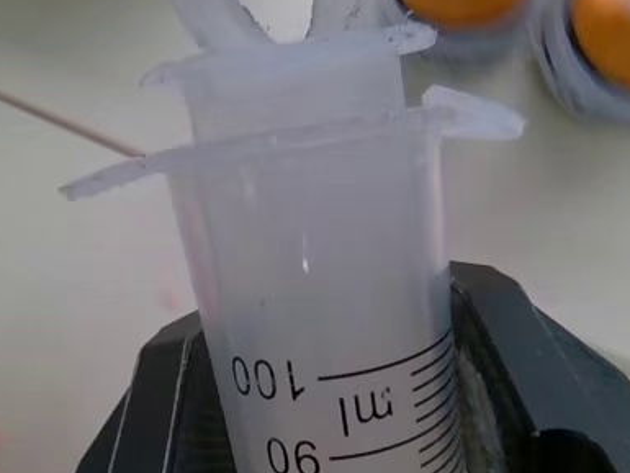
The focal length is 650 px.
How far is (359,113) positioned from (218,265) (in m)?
0.023

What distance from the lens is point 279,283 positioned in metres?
0.071

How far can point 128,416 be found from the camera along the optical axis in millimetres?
67

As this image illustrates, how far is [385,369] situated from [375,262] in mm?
12

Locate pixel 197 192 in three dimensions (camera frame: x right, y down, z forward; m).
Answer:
(-0.013, -0.005, 0.072)

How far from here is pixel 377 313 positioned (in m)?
0.073

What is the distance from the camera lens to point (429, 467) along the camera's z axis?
78 mm

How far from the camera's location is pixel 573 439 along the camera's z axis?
0.196 feet

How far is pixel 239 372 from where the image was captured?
75mm

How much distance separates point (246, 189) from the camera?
0.230 ft

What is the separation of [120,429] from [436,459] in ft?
0.126

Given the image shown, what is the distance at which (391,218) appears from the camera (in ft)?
0.238

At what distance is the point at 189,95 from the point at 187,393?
0.033m

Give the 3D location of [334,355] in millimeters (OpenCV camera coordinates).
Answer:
(2, 13, 72)

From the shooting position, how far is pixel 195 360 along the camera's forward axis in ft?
0.254

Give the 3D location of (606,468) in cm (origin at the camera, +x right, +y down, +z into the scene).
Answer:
(2.6, 2.1, 5.8)

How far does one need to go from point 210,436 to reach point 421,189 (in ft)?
0.122
